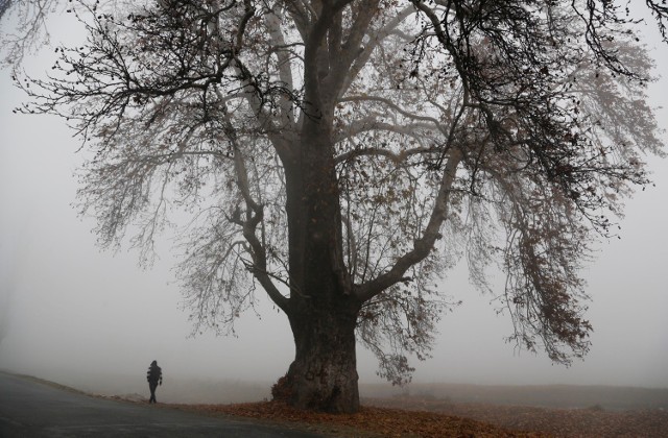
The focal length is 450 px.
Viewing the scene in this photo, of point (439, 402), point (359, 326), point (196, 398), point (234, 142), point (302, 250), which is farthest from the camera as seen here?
point (196, 398)

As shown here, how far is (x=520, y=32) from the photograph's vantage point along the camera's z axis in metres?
5.65

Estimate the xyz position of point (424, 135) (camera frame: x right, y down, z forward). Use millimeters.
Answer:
(2982, -2775, 14852)

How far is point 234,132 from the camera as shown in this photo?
673 centimetres

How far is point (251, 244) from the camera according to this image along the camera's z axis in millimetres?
11266

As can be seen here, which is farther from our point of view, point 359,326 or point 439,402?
point 439,402

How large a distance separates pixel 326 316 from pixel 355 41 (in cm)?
663

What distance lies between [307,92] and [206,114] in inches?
141

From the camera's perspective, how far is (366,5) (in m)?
10.2

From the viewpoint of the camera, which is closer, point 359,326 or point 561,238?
point 561,238

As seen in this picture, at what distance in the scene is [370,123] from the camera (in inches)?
518

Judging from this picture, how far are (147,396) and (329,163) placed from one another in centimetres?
2216

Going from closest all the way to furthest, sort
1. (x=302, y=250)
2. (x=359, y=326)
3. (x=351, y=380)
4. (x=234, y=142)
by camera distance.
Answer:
(x=234, y=142) → (x=351, y=380) → (x=302, y=250) → (x=359, y=326)

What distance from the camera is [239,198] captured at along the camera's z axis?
13750 mm

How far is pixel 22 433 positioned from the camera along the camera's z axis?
4.62 metres

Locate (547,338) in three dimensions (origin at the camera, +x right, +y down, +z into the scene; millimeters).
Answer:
(4517, 2529, 9516)

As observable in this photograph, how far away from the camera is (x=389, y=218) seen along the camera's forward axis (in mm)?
10641

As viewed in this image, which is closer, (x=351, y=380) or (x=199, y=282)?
(x=351, y=380)

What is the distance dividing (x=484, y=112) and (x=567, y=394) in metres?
21.2

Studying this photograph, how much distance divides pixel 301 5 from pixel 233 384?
30104 mm

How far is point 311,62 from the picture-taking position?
8.67 meters

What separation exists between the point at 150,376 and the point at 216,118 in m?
10.7

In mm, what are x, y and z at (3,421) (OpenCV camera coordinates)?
(-3791, 2330, 5160)
